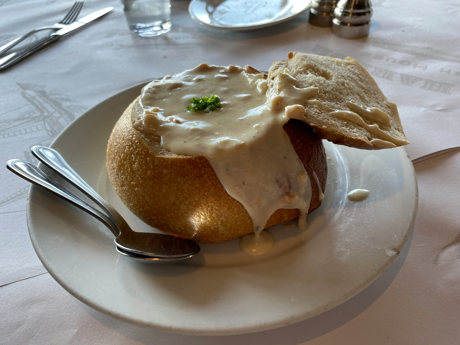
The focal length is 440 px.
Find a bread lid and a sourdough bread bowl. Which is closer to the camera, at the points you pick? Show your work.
Bread lid: at (344, 102), depth ≈ 32.8 cm
Sourdough bread bowl: at (194, 176), depth ≈ 29.2 cm
Compare the depths: 29.2 < 32.8
Answer: sourdough bread bowl
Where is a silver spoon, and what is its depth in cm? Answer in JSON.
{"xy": [147, 240], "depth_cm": 30.1}
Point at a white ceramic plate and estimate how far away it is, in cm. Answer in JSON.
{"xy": [223, 267], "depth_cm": 28.9}
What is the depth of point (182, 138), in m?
0.30
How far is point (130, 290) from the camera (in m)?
0.27
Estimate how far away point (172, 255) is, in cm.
28.4
